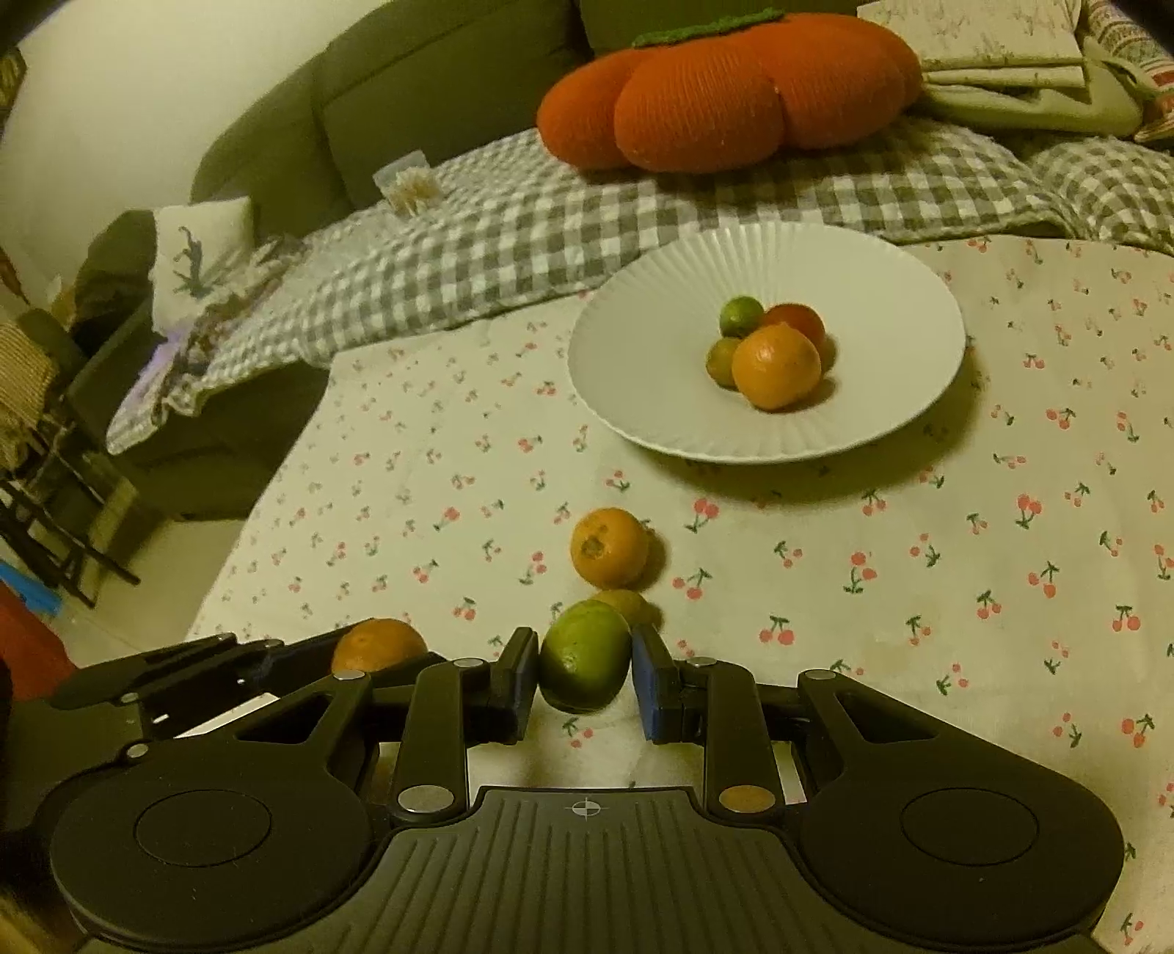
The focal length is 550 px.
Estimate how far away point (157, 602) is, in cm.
105.0
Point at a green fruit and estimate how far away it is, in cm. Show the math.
Position in the image: (585, 654)
Opposite edges: (572, 712), (596, 601)
Span in pixels = √((596 − 572)² + (712 − 601)²) = 114 px
Physical span ≈ 2.8 cm
Distance = focal length × physical span / span in pixels = 550 × 2.8 / 114 = 13.5 cm
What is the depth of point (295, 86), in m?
0.832
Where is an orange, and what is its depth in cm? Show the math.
Position in the image: (609, 541)
Opposite edges: (570, 548), (649, 548)
Span in pixels = 649 − 570 = 79 px
Physical span ≈ 3.3 cm
Distance = focal length × physical span / span in pixels = 550 × 3.3 / 79 = 23.0 cm
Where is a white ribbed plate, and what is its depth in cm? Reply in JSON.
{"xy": [642, 339], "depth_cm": 30.6}
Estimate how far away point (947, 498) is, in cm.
20.2
